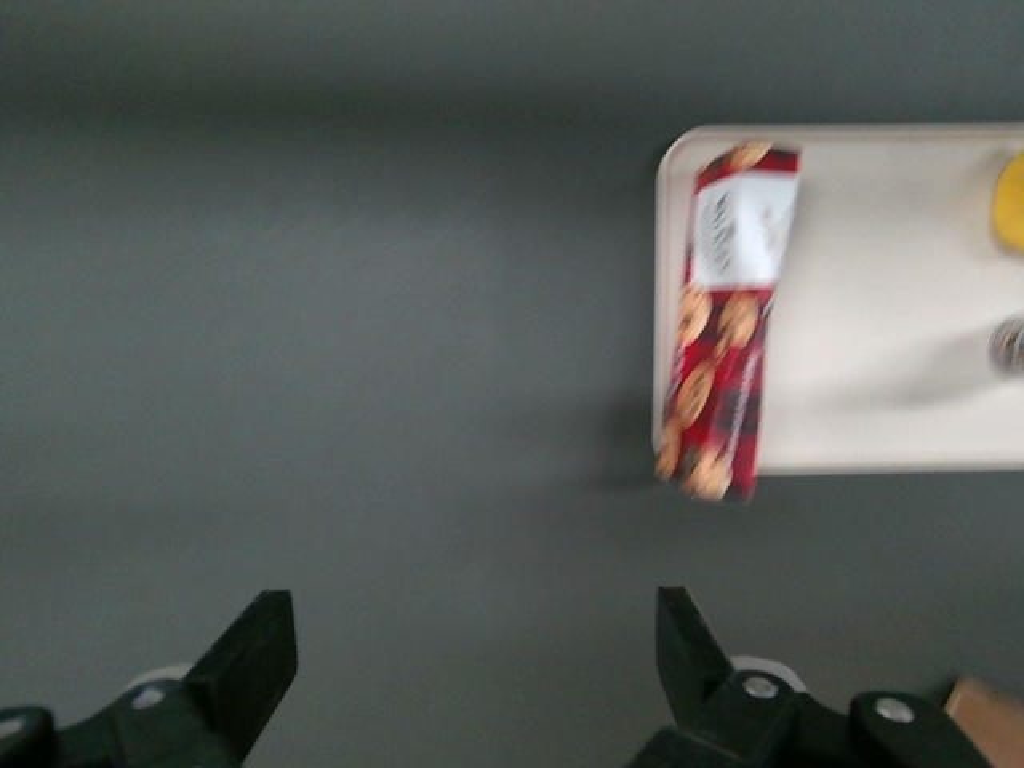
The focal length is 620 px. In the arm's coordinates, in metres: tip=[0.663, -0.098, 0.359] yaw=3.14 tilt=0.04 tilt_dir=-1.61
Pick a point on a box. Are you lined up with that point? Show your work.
Box: pixel (730, 327)
Going straight down, the gripper lands at: (498, 403)
Error right in the image ~ 0.166 m
Error up in the image ~ 0.061 m
Image right, in the arm's axes = (cos(yaw), sin(yaw)) = (cos(3.14), sin(3.14)) = (-1.000, 0.002)
Image up, in the arm's axes = (-sin(yaw), cos(yaw)) = (-0.002, -1.000)
Move = error right * image right + error up * image up = 0.166 * (-1.000, 0.002) + 0.061 * (-0.002, -1.000) = (-0.166, -0.061) m
Target = tip + move = (0.663, -0.098) + (-0.166, -0.061) = (0.497, -0.159) m
Distance to move = sqrt((-0.166)**2 + (-0.061)**2) = 0.177 m
Lined up (within 0.02 m)? 0.177 >= 0.02, so no
